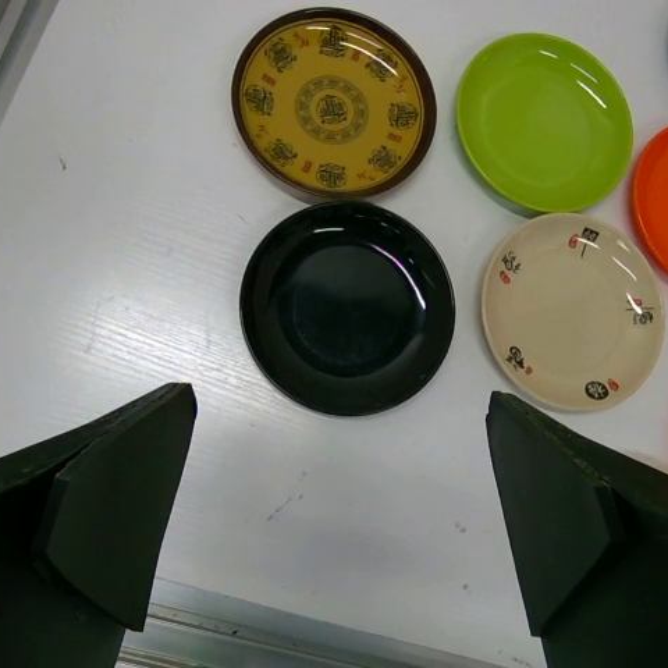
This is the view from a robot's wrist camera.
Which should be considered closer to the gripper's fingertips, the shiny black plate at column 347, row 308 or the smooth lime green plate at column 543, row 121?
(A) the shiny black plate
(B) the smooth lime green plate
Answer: (A)
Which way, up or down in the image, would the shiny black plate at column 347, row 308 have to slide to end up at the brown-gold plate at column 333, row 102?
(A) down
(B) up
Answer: (B)
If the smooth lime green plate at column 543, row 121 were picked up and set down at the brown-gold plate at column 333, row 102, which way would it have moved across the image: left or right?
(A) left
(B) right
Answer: (A)
